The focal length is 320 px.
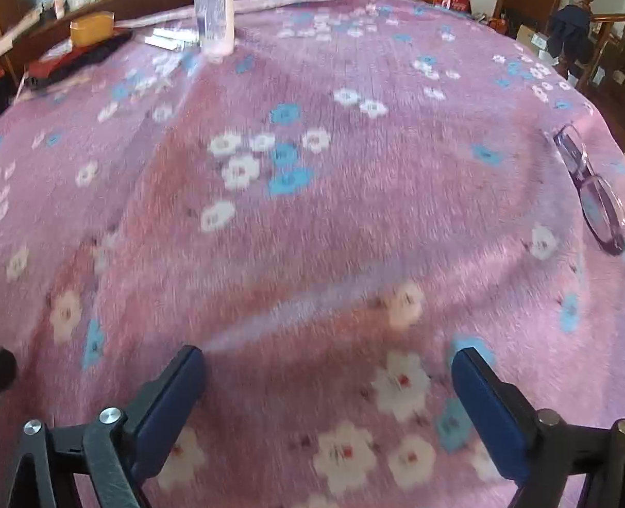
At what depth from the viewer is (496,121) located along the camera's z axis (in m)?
0.223

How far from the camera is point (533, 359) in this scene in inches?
4.49

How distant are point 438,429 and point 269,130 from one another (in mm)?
199

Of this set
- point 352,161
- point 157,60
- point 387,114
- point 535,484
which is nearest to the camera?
point 535,484

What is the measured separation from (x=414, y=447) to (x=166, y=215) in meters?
0.161

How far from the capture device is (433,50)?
321 mm

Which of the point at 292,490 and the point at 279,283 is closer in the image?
the point at 292,490

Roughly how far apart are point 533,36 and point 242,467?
370.9 cm

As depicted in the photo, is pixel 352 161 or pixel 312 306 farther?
pixel 352 161

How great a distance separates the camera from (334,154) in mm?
185

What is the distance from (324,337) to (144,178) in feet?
0.445

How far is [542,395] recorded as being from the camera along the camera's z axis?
105 millimetres

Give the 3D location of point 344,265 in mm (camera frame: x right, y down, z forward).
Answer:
(15, 5, 142)

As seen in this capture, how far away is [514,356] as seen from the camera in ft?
0.379

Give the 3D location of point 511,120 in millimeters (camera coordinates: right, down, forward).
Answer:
(179, -123, 227)

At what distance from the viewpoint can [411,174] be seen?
0.581ft

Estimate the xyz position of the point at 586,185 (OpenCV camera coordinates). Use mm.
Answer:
(214, -56, 175)

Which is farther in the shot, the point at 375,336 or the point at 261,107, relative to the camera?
the point at 261,107

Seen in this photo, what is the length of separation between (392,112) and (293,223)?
0.133m

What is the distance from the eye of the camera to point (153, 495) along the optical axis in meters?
0.083

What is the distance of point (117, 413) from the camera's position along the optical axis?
6.5 centimetres

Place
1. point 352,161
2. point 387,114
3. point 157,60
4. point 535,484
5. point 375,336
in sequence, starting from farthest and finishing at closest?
point 157,60
point 387,114
point 352,161
point 375,336
point 535,484

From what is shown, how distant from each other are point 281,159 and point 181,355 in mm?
127
